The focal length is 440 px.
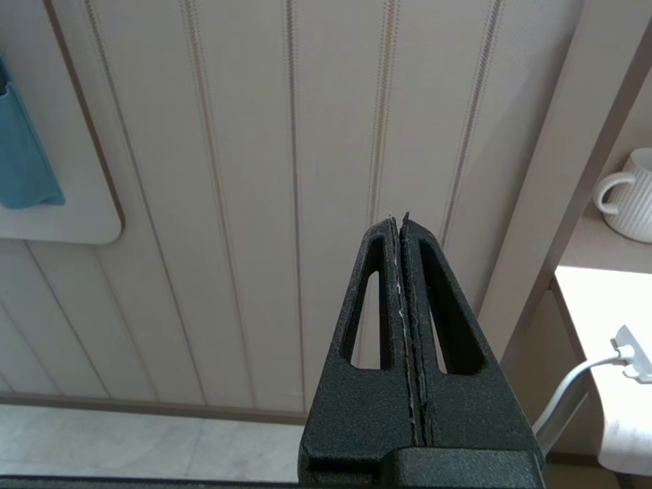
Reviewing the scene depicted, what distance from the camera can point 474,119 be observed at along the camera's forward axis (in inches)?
21.45

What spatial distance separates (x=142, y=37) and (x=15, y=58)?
0.519 ft

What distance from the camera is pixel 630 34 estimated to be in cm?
32.9

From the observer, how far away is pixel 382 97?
0.54 m

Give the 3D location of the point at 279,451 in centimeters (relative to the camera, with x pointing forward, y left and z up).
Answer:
(94.4, 9.8, -44.3)

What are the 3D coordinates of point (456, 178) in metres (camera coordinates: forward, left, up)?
(0.598, -0.180, 0.091)

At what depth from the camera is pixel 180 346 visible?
2.858ft

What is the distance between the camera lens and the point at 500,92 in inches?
20.53

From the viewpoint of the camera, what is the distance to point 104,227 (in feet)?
2.28

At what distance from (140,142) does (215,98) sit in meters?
0.13

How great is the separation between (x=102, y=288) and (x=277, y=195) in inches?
14.99

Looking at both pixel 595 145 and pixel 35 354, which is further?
pixel 35 354

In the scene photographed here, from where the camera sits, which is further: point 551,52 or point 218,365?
point 218,365

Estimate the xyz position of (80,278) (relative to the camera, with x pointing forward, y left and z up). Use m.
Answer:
(0.783, 0.418, -0.058)

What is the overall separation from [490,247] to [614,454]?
0.36m

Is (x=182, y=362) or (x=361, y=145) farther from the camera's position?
(x=182, y=362)

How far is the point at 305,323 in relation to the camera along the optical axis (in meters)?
0.80

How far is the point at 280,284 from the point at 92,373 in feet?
1.63

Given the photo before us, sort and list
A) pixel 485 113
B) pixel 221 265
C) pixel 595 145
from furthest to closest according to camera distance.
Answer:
1. pixel 221 265
2. pixel 485 113
3. pixel 595 145

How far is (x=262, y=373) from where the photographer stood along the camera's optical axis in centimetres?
90.7

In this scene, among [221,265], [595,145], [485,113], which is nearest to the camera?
[595,145]

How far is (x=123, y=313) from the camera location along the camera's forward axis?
0.83m

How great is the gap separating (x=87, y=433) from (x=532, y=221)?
983mm
